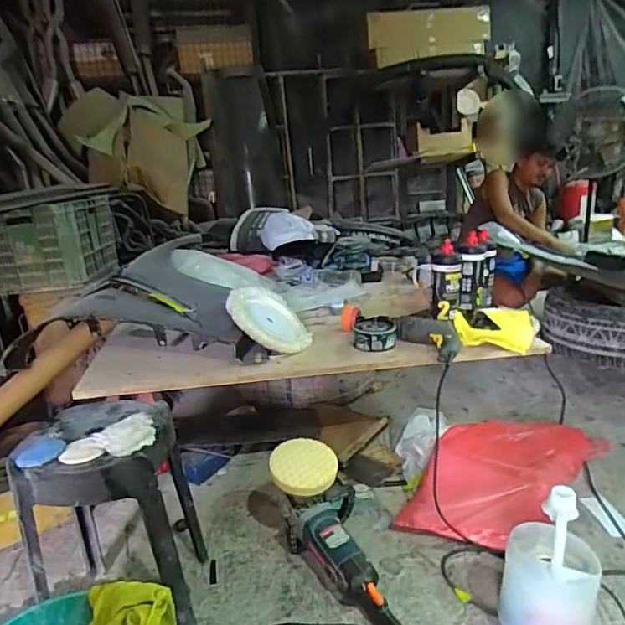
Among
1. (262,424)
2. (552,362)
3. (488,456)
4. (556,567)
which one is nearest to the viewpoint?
(556,567)

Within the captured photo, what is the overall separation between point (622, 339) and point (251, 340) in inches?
58.24

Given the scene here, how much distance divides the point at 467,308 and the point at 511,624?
858mm

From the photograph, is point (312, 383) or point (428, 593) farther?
point (312, 383)

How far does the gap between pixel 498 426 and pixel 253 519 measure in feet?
2.31

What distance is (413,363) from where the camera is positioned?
4.059 feet

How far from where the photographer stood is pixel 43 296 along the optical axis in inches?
69.24

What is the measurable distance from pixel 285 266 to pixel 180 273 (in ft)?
2.12

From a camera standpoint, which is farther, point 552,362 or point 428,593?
point 552,362

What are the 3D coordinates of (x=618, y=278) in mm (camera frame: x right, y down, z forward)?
(965, -105, 1570)

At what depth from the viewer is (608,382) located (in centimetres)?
187.1

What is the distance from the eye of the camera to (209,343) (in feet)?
4.35

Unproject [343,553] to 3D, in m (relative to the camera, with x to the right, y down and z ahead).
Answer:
(0.064, 0.495, 0.988)

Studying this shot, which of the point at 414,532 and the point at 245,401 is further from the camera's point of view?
the point at 245,401

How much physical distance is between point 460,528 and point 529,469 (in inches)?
8.31

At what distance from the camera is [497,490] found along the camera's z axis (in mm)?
1112

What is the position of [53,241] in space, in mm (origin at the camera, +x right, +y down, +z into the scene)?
(-924, -251, 1722)

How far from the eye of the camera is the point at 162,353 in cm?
132.6

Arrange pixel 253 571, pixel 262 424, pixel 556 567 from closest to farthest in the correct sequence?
pixel 556 567 < pixel 253 571 < pixel 262 424

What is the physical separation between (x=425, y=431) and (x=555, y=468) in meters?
0.39

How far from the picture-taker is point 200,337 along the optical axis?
133.7cm

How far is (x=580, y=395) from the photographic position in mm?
1749

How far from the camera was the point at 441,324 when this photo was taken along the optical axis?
4.319ft
